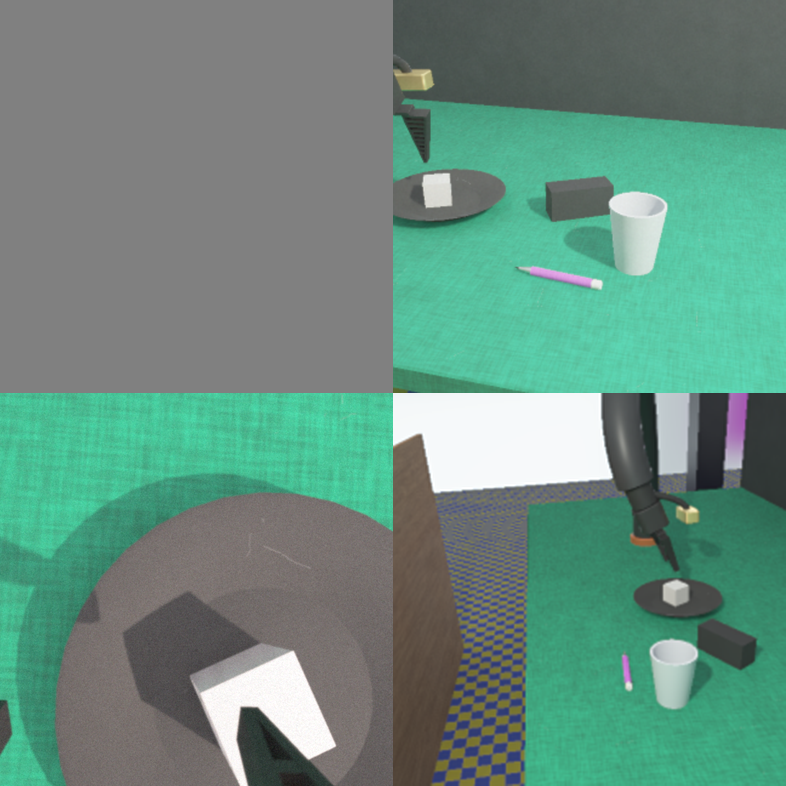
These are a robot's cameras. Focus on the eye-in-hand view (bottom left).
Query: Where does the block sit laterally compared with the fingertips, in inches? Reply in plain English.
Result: Estimate: 1.9 in to the right.
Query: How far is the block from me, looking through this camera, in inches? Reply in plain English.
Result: Estimated at 4.8 in.
